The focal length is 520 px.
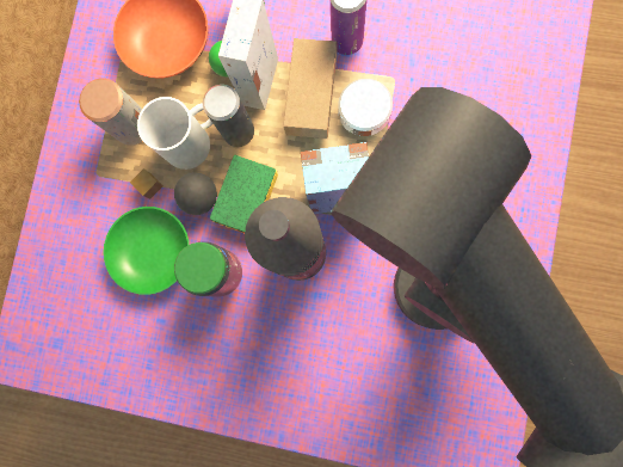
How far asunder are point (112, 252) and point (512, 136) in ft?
2.200

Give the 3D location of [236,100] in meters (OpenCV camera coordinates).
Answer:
(-0.104, -0.185, 0.725)

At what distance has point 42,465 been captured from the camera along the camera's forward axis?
1481 millimetres

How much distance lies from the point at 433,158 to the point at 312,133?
0.515 m

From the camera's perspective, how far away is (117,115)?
753 millimetres

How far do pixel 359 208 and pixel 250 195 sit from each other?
490 mm

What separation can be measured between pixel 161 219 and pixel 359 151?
35.1 cm

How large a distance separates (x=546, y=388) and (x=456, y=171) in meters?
0.184

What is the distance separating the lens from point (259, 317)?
0.817m

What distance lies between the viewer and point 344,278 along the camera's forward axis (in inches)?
32.16

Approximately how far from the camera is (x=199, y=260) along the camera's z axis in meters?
0.710

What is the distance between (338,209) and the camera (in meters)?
0.353

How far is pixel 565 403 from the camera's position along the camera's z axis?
0.386 m

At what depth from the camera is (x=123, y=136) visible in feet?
2.683

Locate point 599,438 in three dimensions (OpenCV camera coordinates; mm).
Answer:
(220, 157, 394)

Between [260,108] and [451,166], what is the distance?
57.7cm

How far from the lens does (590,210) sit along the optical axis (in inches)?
58.56

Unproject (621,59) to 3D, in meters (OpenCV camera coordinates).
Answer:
(0.900, -0.506, 1.539)
